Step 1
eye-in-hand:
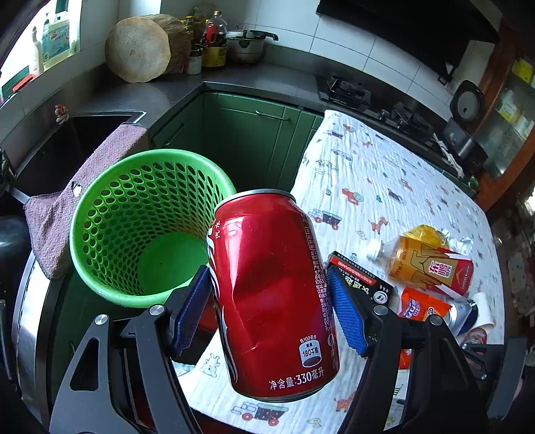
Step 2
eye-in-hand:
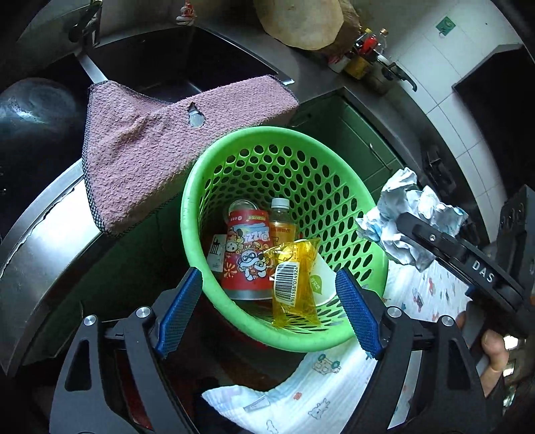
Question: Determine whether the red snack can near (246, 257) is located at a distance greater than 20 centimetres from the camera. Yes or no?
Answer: yes

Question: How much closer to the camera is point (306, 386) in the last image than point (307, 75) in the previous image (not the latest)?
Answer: 72.9 centimetres

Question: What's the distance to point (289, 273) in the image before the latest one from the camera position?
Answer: 9.2 centimetres

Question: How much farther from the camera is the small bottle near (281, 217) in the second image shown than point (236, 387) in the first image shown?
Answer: 26.2 centimetres

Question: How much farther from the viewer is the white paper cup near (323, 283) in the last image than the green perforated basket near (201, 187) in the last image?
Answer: 8.8 centimetres

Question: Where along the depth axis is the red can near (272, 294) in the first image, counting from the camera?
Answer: 8.7 centimetres

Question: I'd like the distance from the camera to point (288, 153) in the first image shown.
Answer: 86.1 centimetres

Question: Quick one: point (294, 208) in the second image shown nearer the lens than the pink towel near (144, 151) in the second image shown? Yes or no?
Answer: no

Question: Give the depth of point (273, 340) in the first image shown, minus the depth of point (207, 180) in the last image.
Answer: -12.2 centimetres

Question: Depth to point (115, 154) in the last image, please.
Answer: 16.9 centimetres

